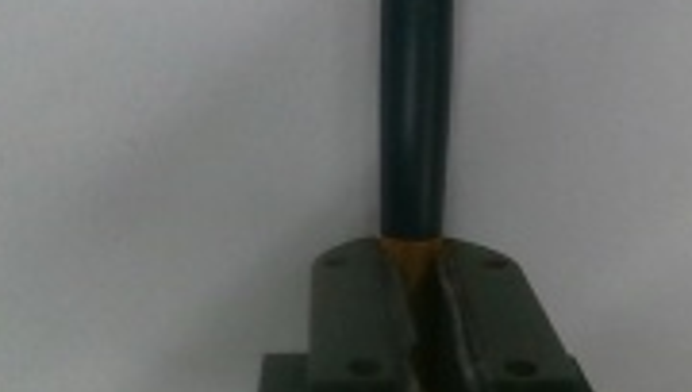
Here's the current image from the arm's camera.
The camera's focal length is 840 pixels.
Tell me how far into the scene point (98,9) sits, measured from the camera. It's 0.096 metres away.
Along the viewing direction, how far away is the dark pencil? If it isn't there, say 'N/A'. Roughly 0.094 metres from the viewpoint.
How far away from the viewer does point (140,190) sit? It's 0.101 metres away.
